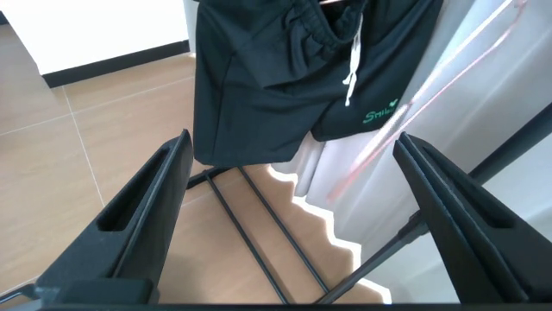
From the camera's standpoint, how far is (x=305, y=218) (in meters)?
1.221

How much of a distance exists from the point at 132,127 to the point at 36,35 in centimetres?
61.2

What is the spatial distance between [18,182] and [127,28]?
0.990 metres

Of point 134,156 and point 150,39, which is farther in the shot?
point 150,39

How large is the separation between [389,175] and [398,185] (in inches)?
1.46

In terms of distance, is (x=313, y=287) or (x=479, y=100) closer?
(x=479, y=100)

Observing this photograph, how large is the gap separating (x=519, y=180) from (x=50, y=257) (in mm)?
1448

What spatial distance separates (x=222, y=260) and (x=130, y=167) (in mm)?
635

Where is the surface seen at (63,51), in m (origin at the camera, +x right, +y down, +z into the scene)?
(-1.118, -0.544, 1.450)

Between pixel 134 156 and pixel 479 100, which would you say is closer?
pixel 479 100

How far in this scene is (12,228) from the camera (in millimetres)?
1067

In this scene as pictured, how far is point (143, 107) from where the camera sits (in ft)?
5.037

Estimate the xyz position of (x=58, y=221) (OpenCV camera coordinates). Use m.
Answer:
(-0.880, 0.274, 1.112)

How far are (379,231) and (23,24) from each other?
179.2 cm

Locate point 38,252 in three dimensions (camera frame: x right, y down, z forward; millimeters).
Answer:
(-893, 372, 1032)

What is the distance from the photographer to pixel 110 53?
162.4 cm

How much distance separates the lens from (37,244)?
104.7 centimetres

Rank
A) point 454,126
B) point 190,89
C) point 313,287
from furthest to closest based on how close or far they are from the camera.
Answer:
point 190,89
point 313,287
point 454,126

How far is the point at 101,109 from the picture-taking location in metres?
1.489

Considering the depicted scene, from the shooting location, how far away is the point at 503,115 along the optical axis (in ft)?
1.589

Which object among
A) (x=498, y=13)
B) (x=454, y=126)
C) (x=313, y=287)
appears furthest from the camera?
(x=313, y=287)

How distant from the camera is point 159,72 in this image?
1.723m

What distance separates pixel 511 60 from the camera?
43.9cm
